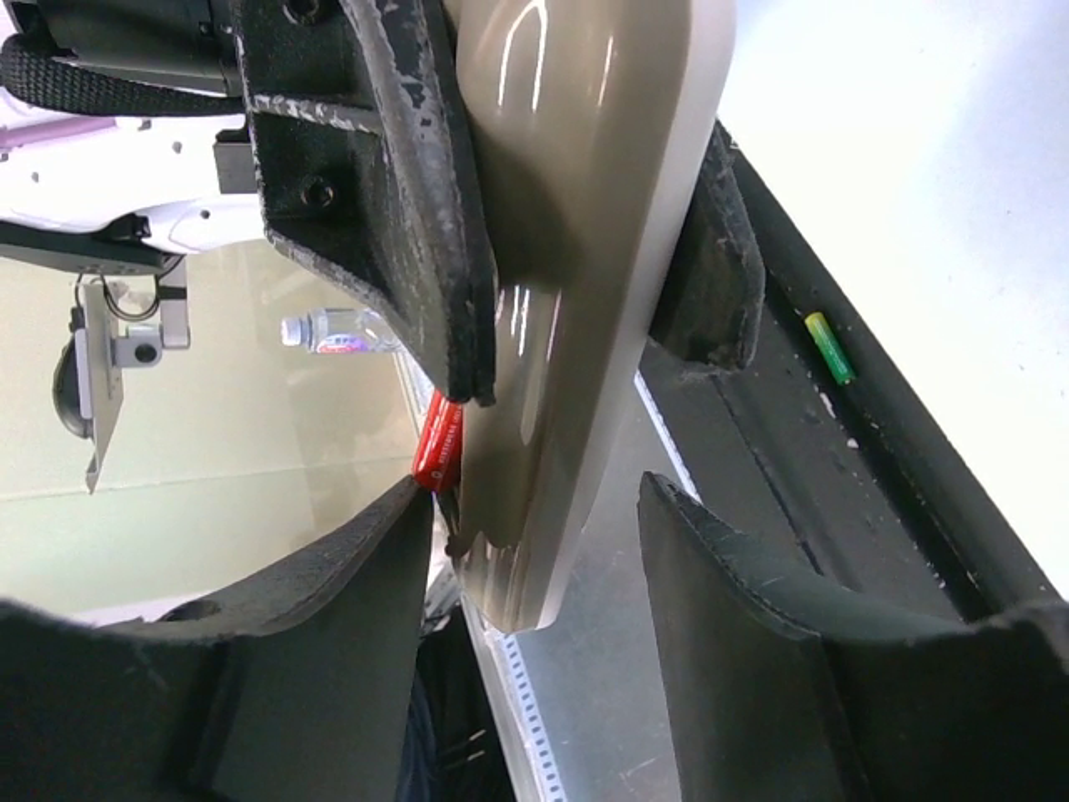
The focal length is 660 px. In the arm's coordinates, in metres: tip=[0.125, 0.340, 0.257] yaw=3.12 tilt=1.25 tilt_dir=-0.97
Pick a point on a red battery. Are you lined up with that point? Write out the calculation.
Red battery: at (436, 466)
Going straight down, the gripper lands at: (1043, 439)
Error right in the picture ≈ 0.013 m (as if seen from straight overhead; perspective puts the point's pixel left of the landing spot)
Error up in the picture ≈ 0.006 m (as if seen from straight overhead; perspective puts the point's pixel below the landing spot)
Picture right, in the arm's axes = (cos(yaw), sin(yaw)) = (cos(3.12), sin(3.12)) = (-1.000, 0.022)
Picture up, in the arm's axes = (-sin(yaw), cos(yaw)) = (-0.022, -1.000)
Move = error right × picture right + error up × picture up = 0.013 × (-1.000, 0.022) + 0.006 × (-0.022, -1.000) = (-0.013, -0.006) m
Target = tip + move = (0.125, 0.340) + (-0.013, -0.006) = (0.112, 0.334) m
Length of the move = √((-0.013)² + (-0.006)²) = 0.014 m
Lined up (within 0.02 m)? 0.014 < 0.02, so yes
